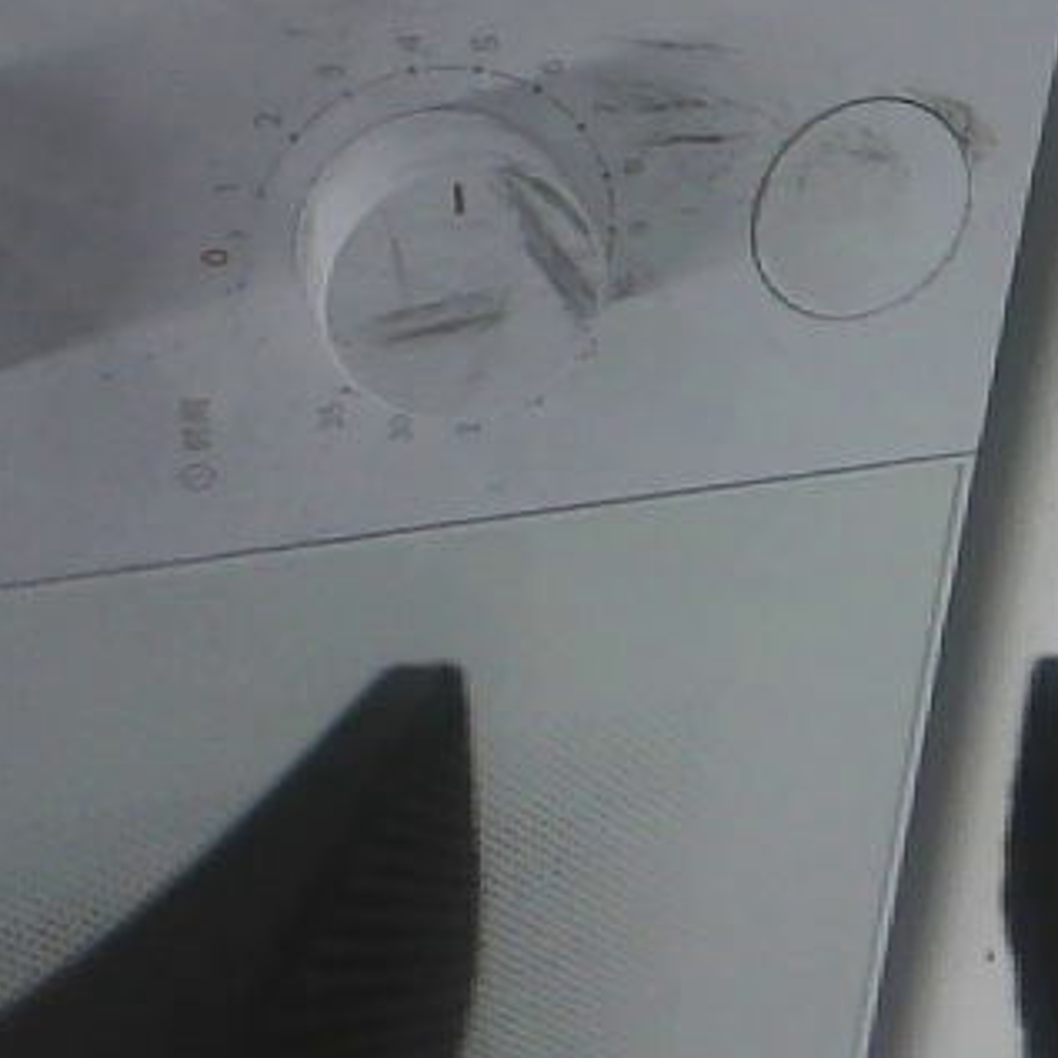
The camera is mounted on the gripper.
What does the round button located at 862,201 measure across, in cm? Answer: 3.5 cm
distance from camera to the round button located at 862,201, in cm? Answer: 24.7 cm
